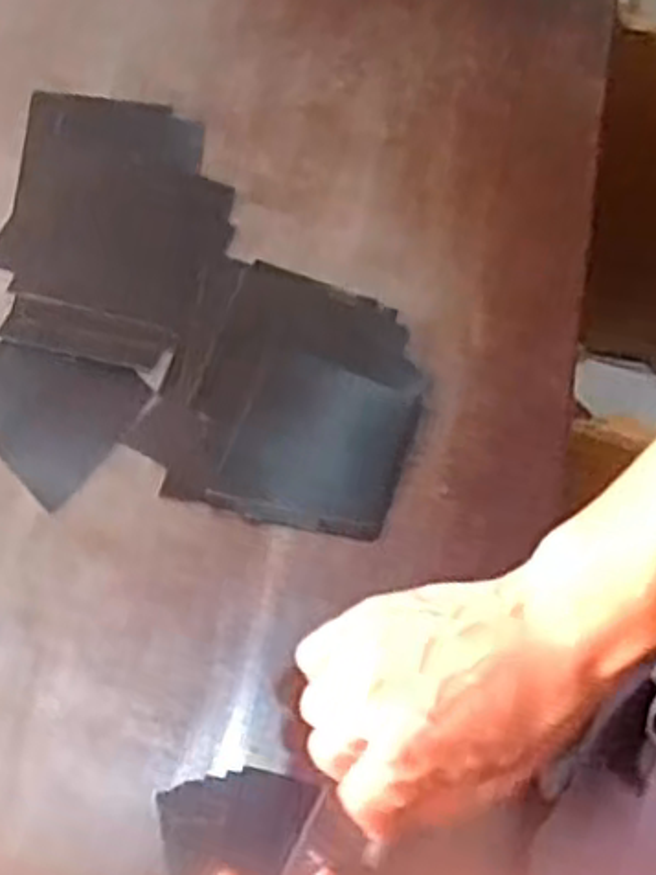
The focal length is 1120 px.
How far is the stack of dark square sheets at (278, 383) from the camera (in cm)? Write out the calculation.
Edge pixels: (336, 287), (259, 522)
Physical size ~ 13.9 cm
Apparent size = sqrt((336 - 259)**2 + (522 - 287)**2) = 247 px
Depth = focal length * physical size / apparent size = 1120 * 13.9 / 247 = 63.0 cm
